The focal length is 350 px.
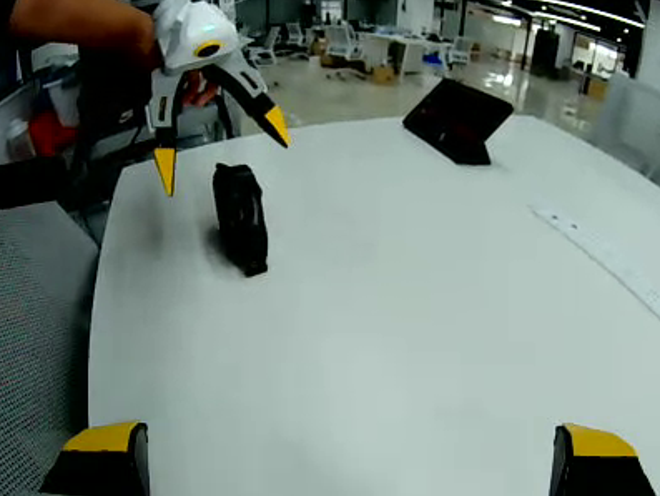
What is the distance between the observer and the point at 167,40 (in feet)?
0.879

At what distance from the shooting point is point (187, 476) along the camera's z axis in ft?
0.612

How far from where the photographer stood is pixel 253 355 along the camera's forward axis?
0.890ft

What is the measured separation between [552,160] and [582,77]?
18.210 ft

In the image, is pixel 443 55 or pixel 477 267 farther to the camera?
pixel 443 55

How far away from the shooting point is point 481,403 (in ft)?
0.756

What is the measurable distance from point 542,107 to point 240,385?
442.4 cm

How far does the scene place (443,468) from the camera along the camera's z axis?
0.193 meters

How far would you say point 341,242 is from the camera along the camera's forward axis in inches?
15.15

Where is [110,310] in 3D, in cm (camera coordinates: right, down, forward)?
(-22.4, 6.2, 30.5)

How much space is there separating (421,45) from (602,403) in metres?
4.690

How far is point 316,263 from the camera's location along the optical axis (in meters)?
0.356

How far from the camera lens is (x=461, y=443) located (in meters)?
0.207

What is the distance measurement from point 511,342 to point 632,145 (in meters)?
0.999

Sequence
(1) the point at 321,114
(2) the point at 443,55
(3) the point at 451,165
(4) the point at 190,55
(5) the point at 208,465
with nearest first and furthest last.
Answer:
(5) the point at 208,465 < (4) the point at 190,55 < (3) the point at 451,165 < (1) the point at 321,114 < (2) the point at 443,55

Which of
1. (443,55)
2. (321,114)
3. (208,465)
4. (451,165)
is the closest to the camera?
(208,465)

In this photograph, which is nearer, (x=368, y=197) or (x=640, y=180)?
(x=368, y=197)

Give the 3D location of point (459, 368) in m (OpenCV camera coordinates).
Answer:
(0.103, 0.097, 0.257)

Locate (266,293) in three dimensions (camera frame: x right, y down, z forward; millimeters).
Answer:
(-60, 43, 325)

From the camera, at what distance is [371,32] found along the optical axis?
4.320m

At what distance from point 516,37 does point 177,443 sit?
6.552 metres

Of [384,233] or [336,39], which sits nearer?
[384,233]

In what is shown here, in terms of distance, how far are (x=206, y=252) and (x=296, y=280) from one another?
0.114 m
